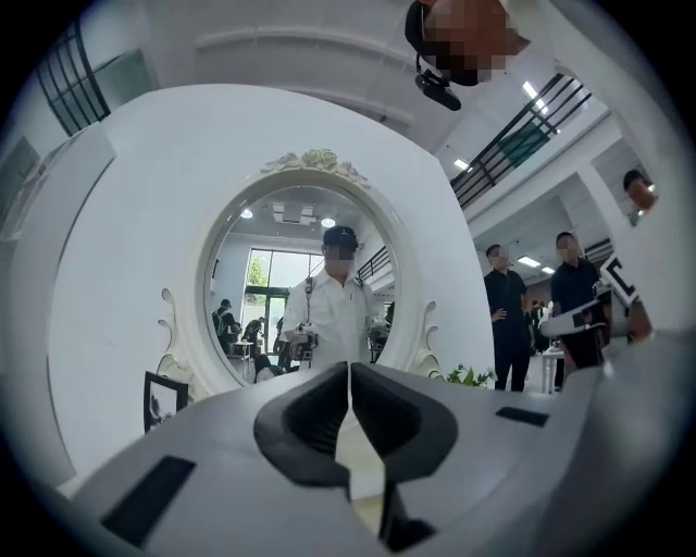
Q1. Estimate depth: the surface at (288, 307). Answer in a sentence.
A1. The camera is separated from the surface at (288, 307) by 35.2 centimeters.

Q2. Which object lies further away from the lens, the surface at (436, 225) or the surface at (474, 199)? Answer in a sentence.
A2. Comparing the surface at (436, 225) with the surface at (474, 199), the object at greater depth is the surface at (474, 199).

Q3. What's the distance to the surface at (228, 342) from the camera position? Answer in a sentence.
A3. The camera depth at the surface at (228, 342) is 28.5 centimeters.

Q4. Which is more close to camera, the surface at (263, 363) or the surface at (488, 238)? Answer in a sentence.
A4. Weighing the surface at (263, 363) against the surface at (488, 238) for camera distance, the nearer is the surface at (263, 363).

Q5. how far away is the surface at (328, 233) from the camera in this shot
Answer in a sentence.
A5. The surface at (328, 233) lies at roughly 43.3 centimeters from the camera.

Q6. Can you estimate how far the surface at (474, 199) is from the surface at (228, 342)? Answer in a sentence.
A6. In the real scene, the surface at (228, 342) and the surface at (474, 199) are separated by 354.2 centimeters, point to point.

